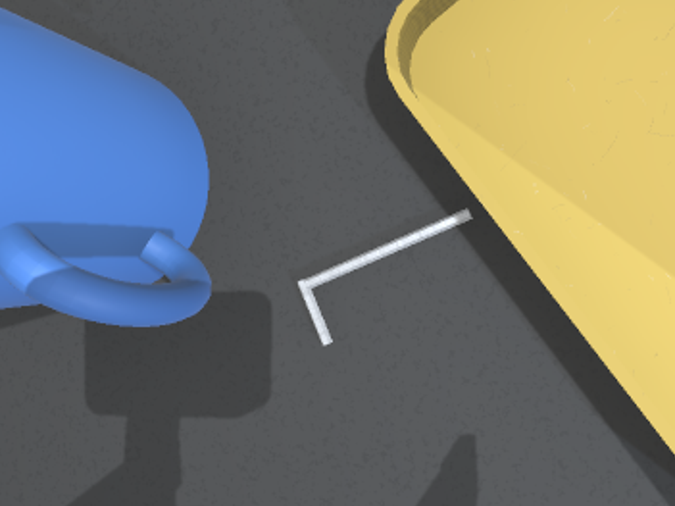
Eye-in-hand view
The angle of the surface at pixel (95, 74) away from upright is 1 deg.
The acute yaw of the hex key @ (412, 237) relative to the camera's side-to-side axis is 23 deg.
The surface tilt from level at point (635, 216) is 0 deg.
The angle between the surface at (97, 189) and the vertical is 0 deg.
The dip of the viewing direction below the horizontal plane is 74 deg.
